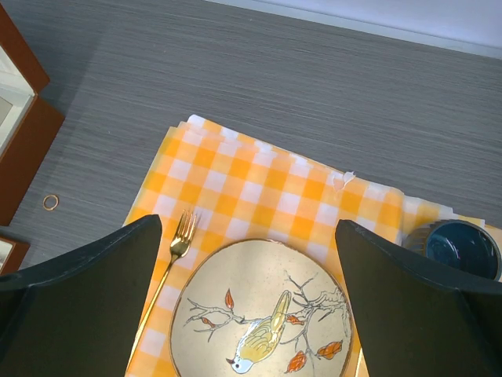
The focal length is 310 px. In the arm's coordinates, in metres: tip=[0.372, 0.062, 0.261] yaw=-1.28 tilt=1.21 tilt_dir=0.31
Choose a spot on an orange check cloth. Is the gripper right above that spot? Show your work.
Orange check cloth: pixel (249, 188)
Spot straight below the gripper: (258, 266)
Offset right in the picture ≈ -0.011 m
Offset up in the picture ≈ 0.098 m
Picture right, in the arm's axes = (cos(yaw), sin(yaw)) = (cos(-1.28), sin(-1.28)) = (0.287, -0.958)
Picture up, in the arm's axes = (-sin(yaw), cos(yaw)) = (0.958, 0.287)
Move = offset right × picture right + offset up × picture up = -0.011 × (0.287, -0.958) + 0.098 × (0.958, 0.287) = (0.091, 0.039) m
Target = tip + move = (0.372, 0.062) + (0.091, 0.039) = (0.463, 0.101) m
Length of the move = √(0.091² + 0.039²) = 0.099 m
Lined up (within 0.02 m)? 0.099 ≥ 0.02, so no
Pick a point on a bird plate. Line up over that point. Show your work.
Bird plate: pixel (260, 310)
Spot straight below the gripper: (258, 266)
Offset right in the picture ≈ 0.002 m
Offset up in the picture ≈ -0.050 m
Picture right, in the arm's axes = (cos(yaw), sin(yaw)) = (cos(-1.28), sin(-1.28)) = (0.287, -0.958)
Picture up, in the arm's axes = (-sin(yaw), cos(yaw)) = (0.958, 0.287)
Move = offset right × picture right + offset up × picture up = 0.002 × (0.287, -0.958) + (-0.050) × (0.958, 0.287) = (-0.047, -0.016) m
Target = tip + move = (0.372, 0.062) + (-0.047, -0.016) = (0.325, 0.046) m
Length of the move = √((-0.047)² + (-0.016)²) = 0.050 m
Already lined up (within 0.02 m)? 0.050 ≥ 0.02, so no
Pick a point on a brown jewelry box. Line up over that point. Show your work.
Brown jewelry box: pixel (30, 122)
Spot straight below the gripper: (258, 266)
Offset right in the picture ≈ -0.300 m
Offset up in the picture ≈ 0.181 m
Picture right, in the arm's axes = (cos(yaw), sin(yaw)) = (cos(-1.28), sin(-1.28)) = (0.287, -0.958)
Picture up, in the arm's axes = (-sin(yaw), cos(yaw)) = (0.958, 0.287)
Move = offset right × picture right + offset up × picture up = -0.300 × (0.287, -0.958) + 0.181 × (0.958, 0.287) = (0.087, 0.339) m
Target = tip + move = (0.372, 0.062) + (0.087, 0.339) = (0.459, 0.401) m
Length of the move = √(0.087² + 0.339²) = 0.350 m
Already lined up (within 0.02 m)? 0.350 ≥ 0.02, so no
